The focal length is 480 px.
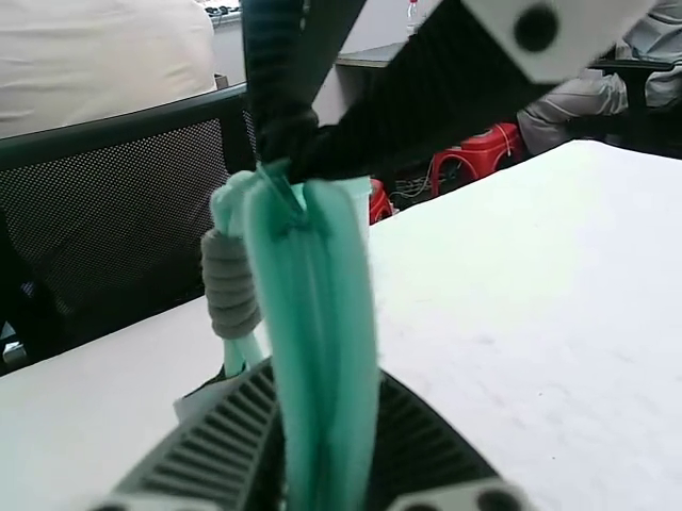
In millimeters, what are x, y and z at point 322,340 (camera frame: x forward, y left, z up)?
(94, 4, -18)

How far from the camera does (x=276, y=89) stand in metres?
0.102

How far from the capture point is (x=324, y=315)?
94mm

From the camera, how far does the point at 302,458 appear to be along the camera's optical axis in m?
0.094

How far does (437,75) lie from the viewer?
0.245 ft

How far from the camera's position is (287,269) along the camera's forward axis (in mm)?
94

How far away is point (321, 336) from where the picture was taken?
9.4cm

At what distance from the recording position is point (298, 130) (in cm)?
10.4

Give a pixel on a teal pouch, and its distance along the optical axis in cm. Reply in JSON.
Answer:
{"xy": [321, 352], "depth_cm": 9.4}

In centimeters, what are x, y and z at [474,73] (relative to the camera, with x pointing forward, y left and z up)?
(7.1, -1.9, 2.6)

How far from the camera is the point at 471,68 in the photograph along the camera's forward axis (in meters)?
0.071

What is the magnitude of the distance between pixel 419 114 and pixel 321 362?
1.96 inches
